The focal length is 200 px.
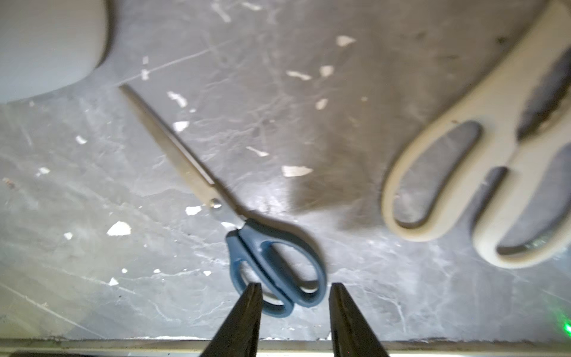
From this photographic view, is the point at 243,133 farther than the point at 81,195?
No

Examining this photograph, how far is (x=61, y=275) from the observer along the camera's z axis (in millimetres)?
213

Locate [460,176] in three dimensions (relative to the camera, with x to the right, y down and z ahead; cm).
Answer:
(8.3, -0.1, 9.8)

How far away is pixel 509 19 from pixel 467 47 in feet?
0.046

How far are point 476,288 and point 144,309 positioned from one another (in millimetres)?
281

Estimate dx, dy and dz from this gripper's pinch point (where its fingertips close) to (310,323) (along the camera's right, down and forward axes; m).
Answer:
(0.017, 0.058, 0.067)

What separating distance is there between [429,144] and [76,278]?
33.0 centimetres

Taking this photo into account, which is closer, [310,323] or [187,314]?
[310,323]

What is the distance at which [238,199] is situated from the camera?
131mm

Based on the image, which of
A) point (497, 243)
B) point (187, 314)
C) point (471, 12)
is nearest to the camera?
point (471, 12)

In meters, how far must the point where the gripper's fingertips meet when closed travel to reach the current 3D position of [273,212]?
0.047

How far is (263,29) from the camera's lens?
3.64 inches

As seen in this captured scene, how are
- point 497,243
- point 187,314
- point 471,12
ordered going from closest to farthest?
point 471,12, point 497,243, point 187,314

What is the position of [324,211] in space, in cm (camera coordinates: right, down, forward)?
(2.1, 1.9, 12.1)

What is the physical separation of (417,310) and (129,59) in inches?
8.97

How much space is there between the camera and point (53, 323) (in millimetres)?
261

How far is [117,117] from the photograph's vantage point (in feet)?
0.414

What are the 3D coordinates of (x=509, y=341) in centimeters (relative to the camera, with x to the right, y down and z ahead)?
(14.4, 9.9, 13.0)

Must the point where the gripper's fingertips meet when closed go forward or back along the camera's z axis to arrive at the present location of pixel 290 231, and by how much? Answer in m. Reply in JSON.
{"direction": "forward", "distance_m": 0.036}

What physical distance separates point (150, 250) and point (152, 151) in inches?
3.38

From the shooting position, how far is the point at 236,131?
113 millimetres

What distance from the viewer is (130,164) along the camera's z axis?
0.138 m

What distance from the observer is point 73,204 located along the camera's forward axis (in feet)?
0.546

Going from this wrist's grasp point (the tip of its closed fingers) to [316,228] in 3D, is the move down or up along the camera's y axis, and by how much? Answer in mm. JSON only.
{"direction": "up", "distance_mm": 21}

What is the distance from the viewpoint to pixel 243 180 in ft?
0.408

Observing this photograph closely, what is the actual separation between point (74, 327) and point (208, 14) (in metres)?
0.376

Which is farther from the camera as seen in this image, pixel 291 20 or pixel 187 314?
pixel 187 314
